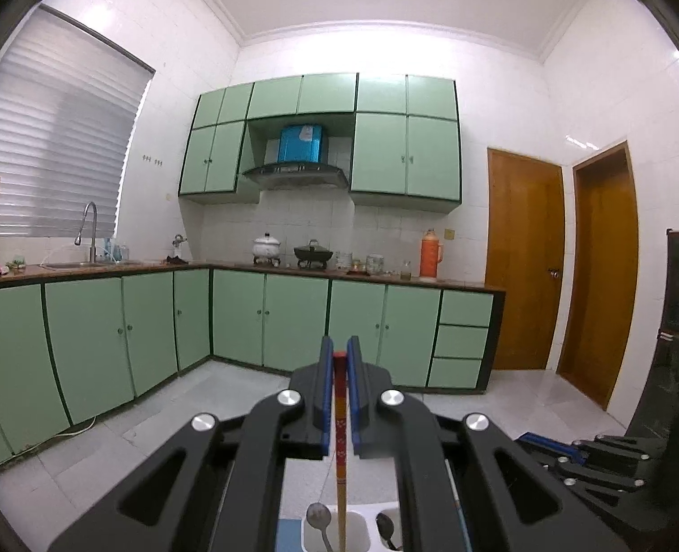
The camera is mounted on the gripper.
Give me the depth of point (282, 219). approx. 7.9 ft
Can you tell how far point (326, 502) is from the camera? approx. 2.6 ft
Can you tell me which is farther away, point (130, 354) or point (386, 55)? point (386, 55)
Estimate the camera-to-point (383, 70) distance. approx. 7.1 ft
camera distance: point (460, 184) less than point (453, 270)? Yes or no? yes
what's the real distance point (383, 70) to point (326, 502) approx. 10.6 ft
